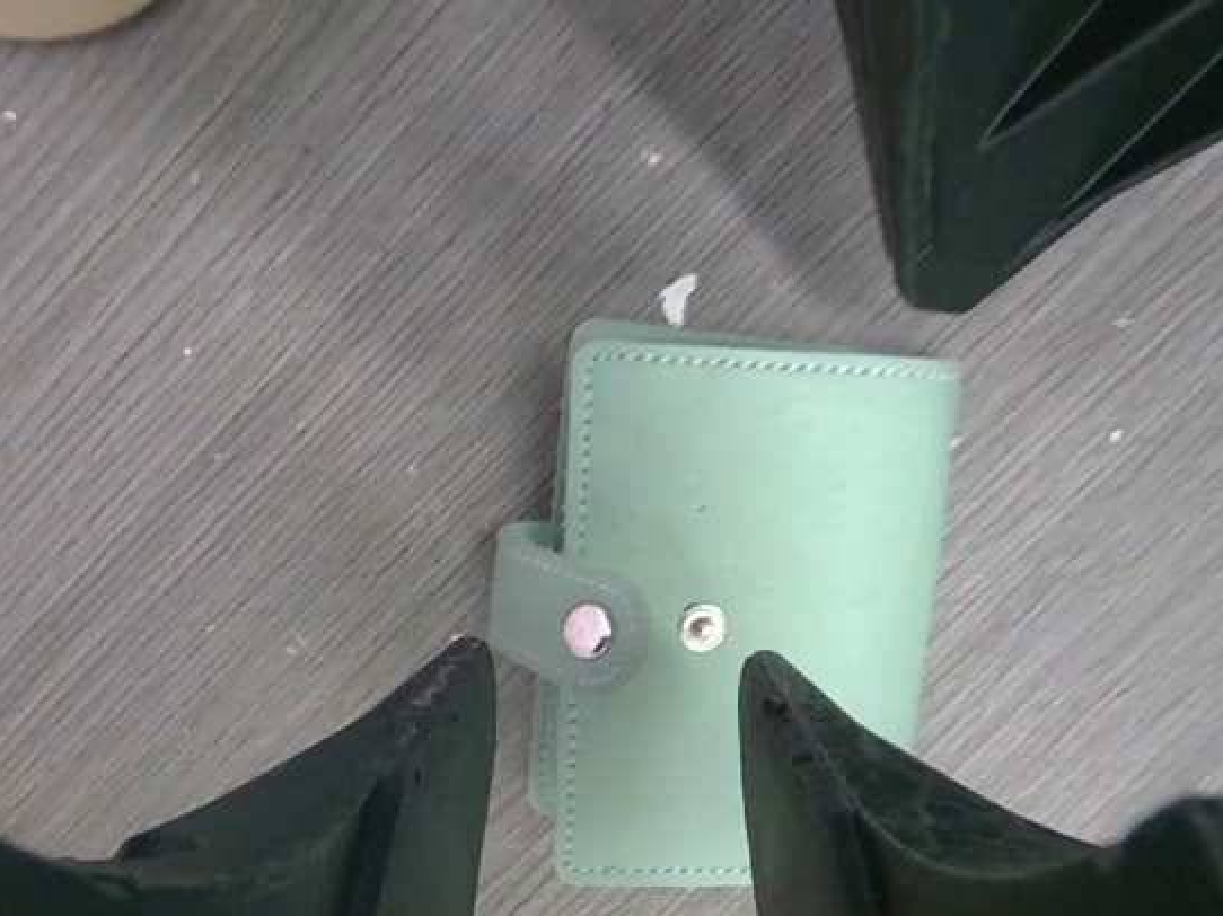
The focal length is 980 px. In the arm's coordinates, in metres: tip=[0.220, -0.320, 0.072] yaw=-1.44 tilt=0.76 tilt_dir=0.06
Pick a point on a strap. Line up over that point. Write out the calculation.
Strap: at (547, 585)
Spot straight below the gripper: (607, 640)
Offset right in the picture ~ -0.010 m
Offset up in the picture ~ 0.008 m
Picture right, in the arm's axes = (cos(yaw), sin(yaw)) = (cos(-1.44), sin(-1.44)) = (0.130, -0.991)
Picture up, in the arm's axes = (-sin(yaw), cos(yaw)) = (0.991, 0.130)
Move = offset right * picture right + offset up * picture up = -0.010 * (0.130, -0.991) + 0.008 * (0.991, 0.130) = (0.007, 0.011) m
New position = tip + move = (0.220, -0.320) + (0.007, 0.011) = (0.227, -0.309) m
Distance to move = sqrt(0.007**2 + 0.011**2) = 0.013 m
Lined up before moving (within 0.02 m)? 0.013 < 0.02, so yes
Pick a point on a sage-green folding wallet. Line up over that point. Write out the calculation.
Sage-green folding wallet: at (738, 542)
Spot straight below the gripper: (607, 640)
Offset right in the picture ~ 0.025 m
Offset up in the picture ~ 0.015 m
Picture right, in the arm's axes = (cos(yaw), sin(yaw)) = (cos(-1.44), sin(-1.44)) = (0.130, -0.991)
Picture up, in the arm's axes = (-sin(yaw), cos(yaw)) = (0.991, 0.130)
Move = offset right * picture right + offset up * picture up = 0.025 * (0.130, -0.991) + 0.015 * (0.991, 0.130) = (0.018, -0.023) m
New position = tip + move = (0.220, -0.320) + (0.018, -0.023) = (0.238, -0.343) m
Distance to move = sqrt(0.018**2 + (-0.023)**2) = 0.029 m
Lined up before moving (within 0.02 m)? 0.029 >= 0.02, so no
